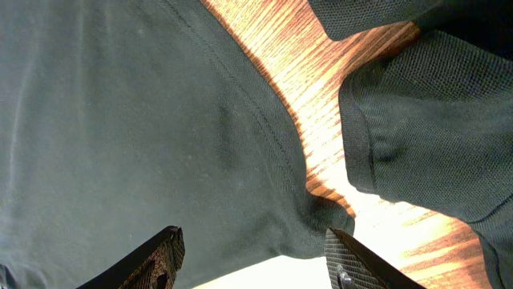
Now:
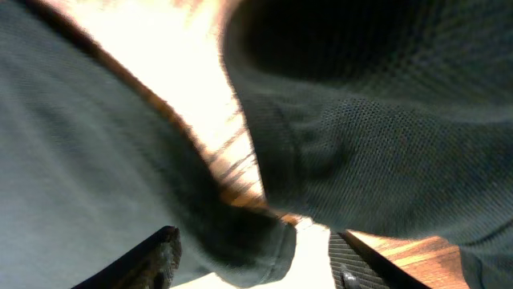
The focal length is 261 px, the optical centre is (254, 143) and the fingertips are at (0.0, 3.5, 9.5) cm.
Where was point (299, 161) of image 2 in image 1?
[372, 153]
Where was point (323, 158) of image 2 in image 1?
[387, 151]
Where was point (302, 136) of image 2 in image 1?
[376, 138]
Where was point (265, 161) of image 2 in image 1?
[350, 153]
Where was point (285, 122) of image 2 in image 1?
[367, 129]
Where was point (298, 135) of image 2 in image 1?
[374, 137]
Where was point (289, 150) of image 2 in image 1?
[367, 146]
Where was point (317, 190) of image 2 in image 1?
[382, 168]
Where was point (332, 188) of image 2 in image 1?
[392, 167]
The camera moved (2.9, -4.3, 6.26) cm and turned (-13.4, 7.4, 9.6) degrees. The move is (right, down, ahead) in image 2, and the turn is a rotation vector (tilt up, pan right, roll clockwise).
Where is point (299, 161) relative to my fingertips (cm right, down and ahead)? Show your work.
Match in image 1: (372, 153)
Lens distortion: small
Corrected for the turn = (372, 153) rotated by (13.4, -7.4, -9.6) degrees = (331, 76)
Shift in y = 76 − 161 = -85 px
Pixels from centre = 76 − 143 = -67 px
Depth = (focal length × move down − pixels from centre × move ahead) ÷ shift = (261 × (-4.3) − (-67) × 6.26) ÷ (-85) = (-1122.3 − (-419.42)) ÷ (-85) = -702.88 ÷ (-85) = 8.3 cm
Right of the camera = (x − centre x) × depth ÷ focal length = (299 − 254) × 8.3 ÷ 261 = 1.4 cm
Down from the camera = (y − centre y) × depth ÷ focal length = (161 − 143) × 8.3 ÷ 261 = 0.6 cm
From the fingertips = (right, down, depth) − fingertips = (1.4, 0.6, 8.3) − (0.0, 3.5, 9.5) = (1.4, -2.9, -1.2) cm
If I closed now, would that point be between the fingertips? no
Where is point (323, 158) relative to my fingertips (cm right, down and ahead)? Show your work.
Match in image 1: (387, 151)
Lens distortion: small
Corrected for the turn = (387, 151) rotated by (13.4, -7.4, -9.6) degrees = (345, 71)
Shift in y = 71 − 158 = -87 px
Pixels from centre = 71 − 143 = -72 px
Depth = (focal length × move down − pixels from centre × move ahead) ÷ shift = (261 × (-4.3) − (-72) × 6.26) ÷ (-87) = (-1122.3 − (-450.72)) ÷ (-87) = -671.58 ÷ (-87) = 7.7 cm
Right of the camera = (x − centre x) × depth ÷ focal length = (323 − 254) × 7.7 ÷ 261 = 2.0 cm
Down from the camera = (y − centre y) × depth ÷ focal length = (158 − 143) × 7.7 ÷ 261 = 0.4 cm
From the fingertips = (right, down, depth) − fingertips = (2.0, 0.4, 7.7) − (0.0, 3.5, 9.5) = (2.0, -3.1, -1.8) cm
If I closed now, would that point be between the fingertips? no
